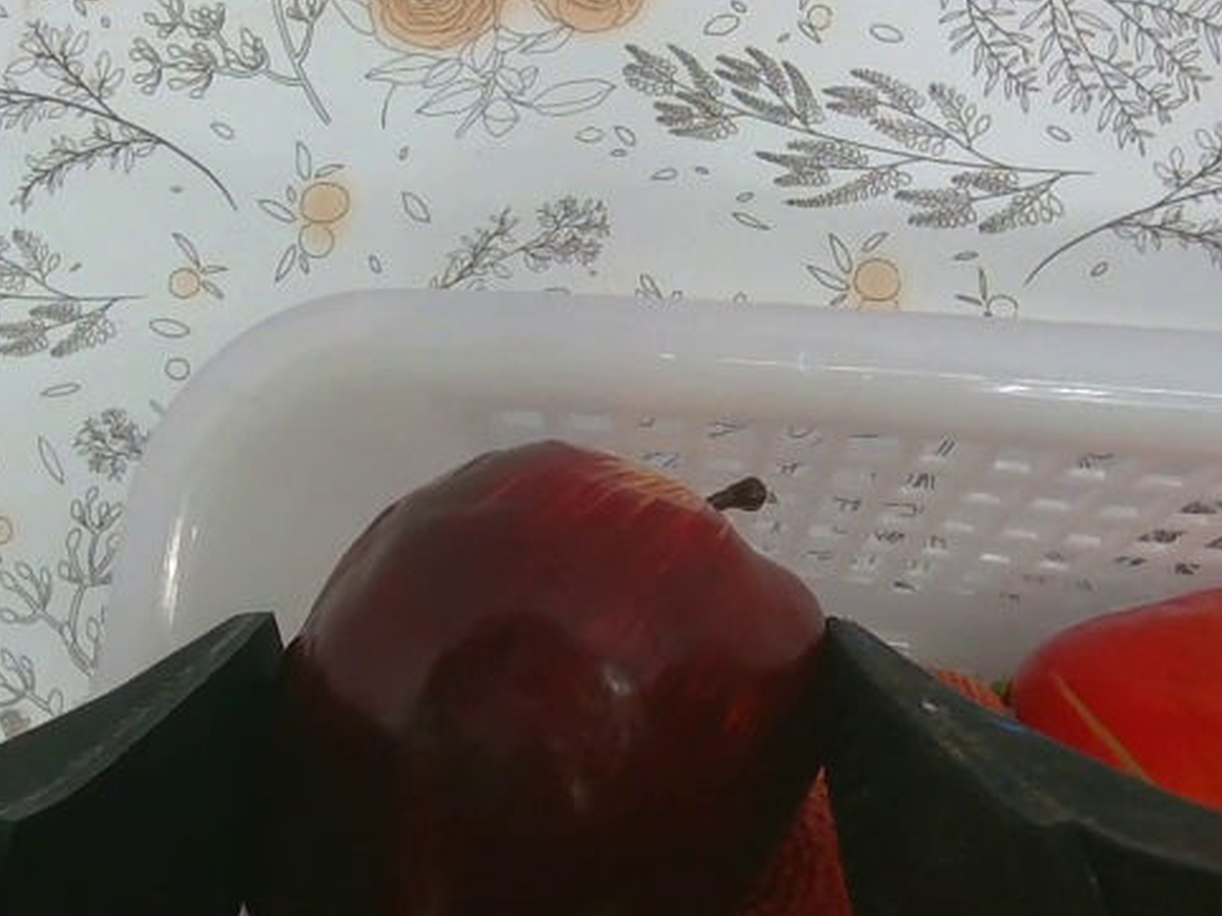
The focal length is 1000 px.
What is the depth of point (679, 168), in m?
0.242
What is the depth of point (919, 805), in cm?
10.4
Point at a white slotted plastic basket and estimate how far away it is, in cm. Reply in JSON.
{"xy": [987, 482], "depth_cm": 14.6}
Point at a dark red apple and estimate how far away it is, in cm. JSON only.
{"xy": [550, 747], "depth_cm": 10.2}
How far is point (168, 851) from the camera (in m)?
0.104
